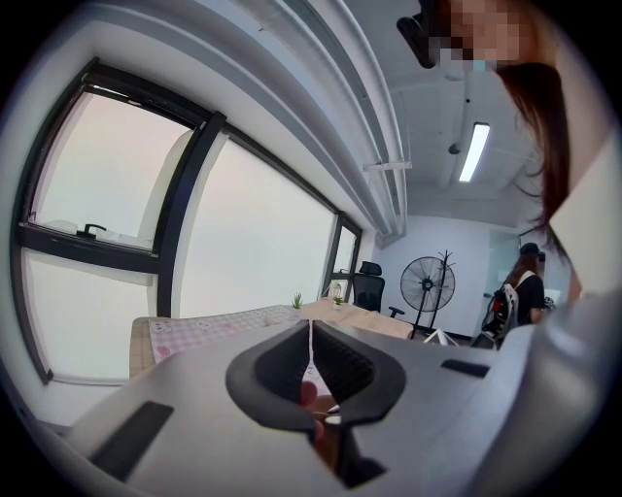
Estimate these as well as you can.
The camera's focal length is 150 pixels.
Prompt: How far is the floor fan near x=428, y=284 from me, looking through this camera? (in meters) Leave out the unit.
Response: 1.77

Prompt: How far is the surface at x=301, y=288 from me, looking through this camera? (in meters) Leave out the unit.
Response: 1.57

Prompt: How far is the surface at x=262, y=299 from me, looking through this camera? (in meters) Leave out the unit.
Response: 1.17

